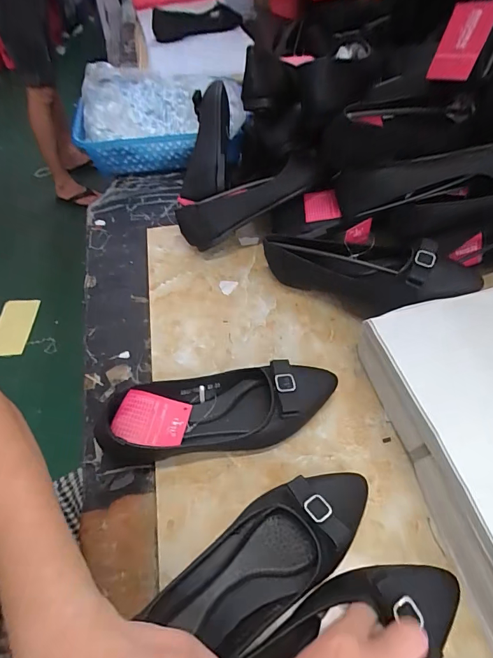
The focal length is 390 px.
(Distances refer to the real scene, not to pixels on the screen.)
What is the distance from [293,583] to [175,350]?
27.9cm

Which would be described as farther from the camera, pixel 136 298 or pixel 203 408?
pixel 136 298

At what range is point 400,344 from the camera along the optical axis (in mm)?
416

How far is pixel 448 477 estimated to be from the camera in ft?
1.133

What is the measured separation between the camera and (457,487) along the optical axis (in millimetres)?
338

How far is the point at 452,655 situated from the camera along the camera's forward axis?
31.0cm

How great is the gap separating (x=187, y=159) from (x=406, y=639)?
764 millimetres

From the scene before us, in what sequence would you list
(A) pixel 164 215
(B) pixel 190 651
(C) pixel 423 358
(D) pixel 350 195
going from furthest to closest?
1. (A) pixel 164 215
2. (D) pixel 350 195
3. (C) pixel 423 358
4. (B) pixel 190 651

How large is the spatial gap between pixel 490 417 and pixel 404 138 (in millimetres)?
348

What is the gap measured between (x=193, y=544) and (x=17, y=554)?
161mm

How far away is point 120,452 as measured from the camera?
1.325ft

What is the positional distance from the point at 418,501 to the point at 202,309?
33.5 cm

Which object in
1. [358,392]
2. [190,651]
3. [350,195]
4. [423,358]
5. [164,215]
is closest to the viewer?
[190,651]

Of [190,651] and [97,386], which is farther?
[97,386]

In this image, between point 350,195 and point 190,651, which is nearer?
point 190,651

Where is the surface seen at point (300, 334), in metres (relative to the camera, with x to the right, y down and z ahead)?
(0.071, 0.007, 0.513)

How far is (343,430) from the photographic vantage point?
0.427 metres

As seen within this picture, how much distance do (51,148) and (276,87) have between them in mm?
1653

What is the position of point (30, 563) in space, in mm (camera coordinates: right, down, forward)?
(-139, 151, 254)

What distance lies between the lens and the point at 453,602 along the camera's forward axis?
31.3cm

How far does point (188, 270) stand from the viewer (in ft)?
1.914

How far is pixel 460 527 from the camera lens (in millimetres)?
340

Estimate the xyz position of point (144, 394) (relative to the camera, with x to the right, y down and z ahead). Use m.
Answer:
(-0.107, 0.069, 0.413)
